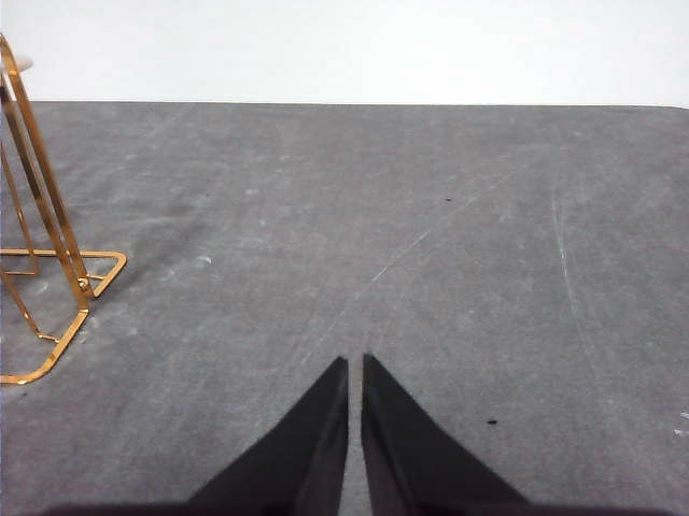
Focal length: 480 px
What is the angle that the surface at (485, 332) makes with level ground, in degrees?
Around 0 degrees
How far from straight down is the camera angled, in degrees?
Around 56 degrees
